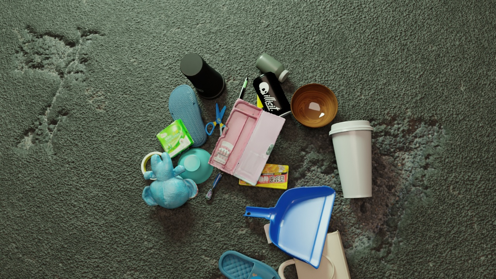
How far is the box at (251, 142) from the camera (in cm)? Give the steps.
Edge pixels: (261, 108), (231, 174)
Physical size across the line of sight ≈ 22.8 cm
Size in the image = √((261 − 231)² + (174 − 108)²) = 72 px
Focal length ≈ 360 px
Depth = focal length × physical size / size in the image = 360 × 22.8 / 72 = 114.0 cm
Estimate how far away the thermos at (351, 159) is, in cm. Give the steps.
Edge pixels: (351, 120), (351, 198)
Physical size across the line of sight ≈ 23.4 cm
Size in the image = 198 − 120 = 78 px
Depth = focal length × physical size / size in the image = 360 × 23.4 / 78 = 108.0 cm
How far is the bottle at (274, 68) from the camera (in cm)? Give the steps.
Edge pixels: (257, 59), (287, 76)
Physical size across the line of sight ≈ 11.7 cm
Size in the image = √((287 − 257)² + (76 − 59)²) = 34 px
Depth = focal length × physical size / size in the image = 360 × 11.7 / 34 = 123.9 cm
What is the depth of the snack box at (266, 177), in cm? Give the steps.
Edge pixels: (239, 179), (287, 183)
Physical size across the line of sight ≈ 15.4 cm
Size in the image = √((287 − 239)² + (183 − 179)²) = 48 px
Depth = focal length × physical size / size in the image = 360 × 15.4 / 48 = 115.5 cm
